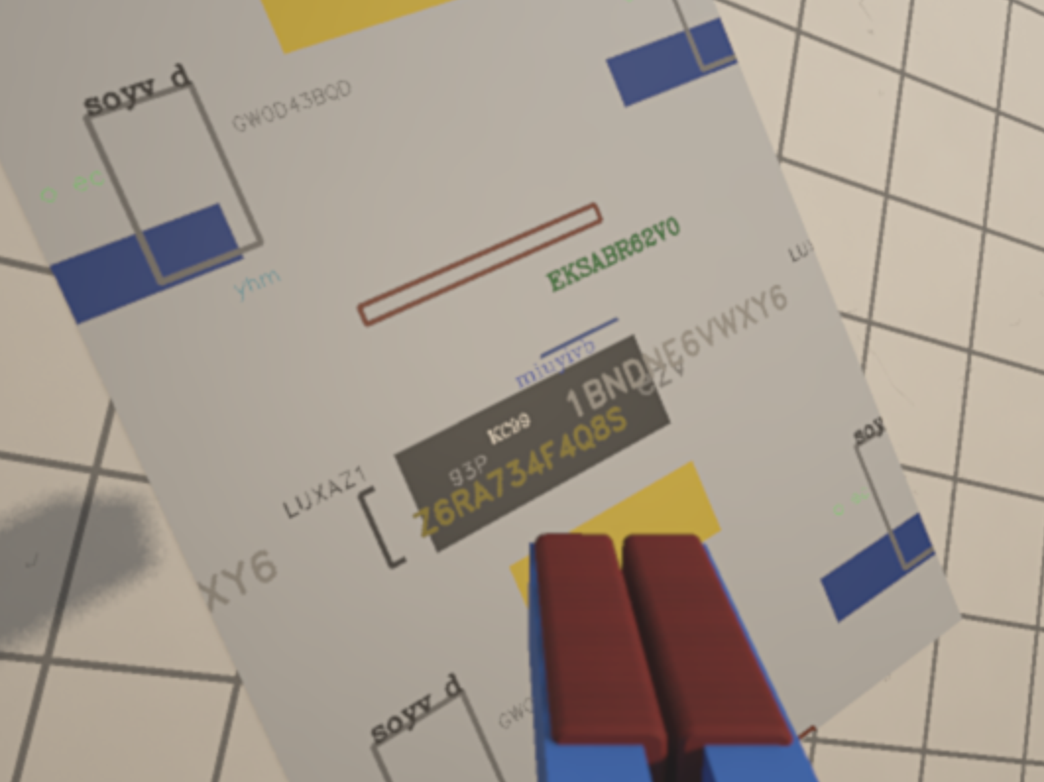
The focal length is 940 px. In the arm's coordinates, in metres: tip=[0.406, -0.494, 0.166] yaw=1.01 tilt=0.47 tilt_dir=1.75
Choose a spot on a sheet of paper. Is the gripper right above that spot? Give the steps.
Sheet of paper: pixel (435, 276)
Spot straight below the gripper: (361, 483)
Offset right in the image: about 0.019 m
Offset up in the image: about 0.056 m
Image right, in the arm's axes = (cos(yaw), sin(yaw)) = (cos(1.01), sin(1.01)) = (0.532, 0.847)
Image up, in the arm's axes = (-sin(yaw), cos(yaw)) = (-0.847, 0.532)
Move = offset right * image right + offset up * image up = 0.019 * (0.532, 0.847) + 0.056 * (-0.847, 0.532) = (-0.037, 0.046) m
New position = tip + move = (0.406, -0.494) + (-0.037, 0.046) = (0.369, -0.448) m
Length of the move = sqrt((-0.037)^2 + 0.046^2) = 0.059 m
Lined up (within 0.02 m)? 0.059 >= 0.02, so no
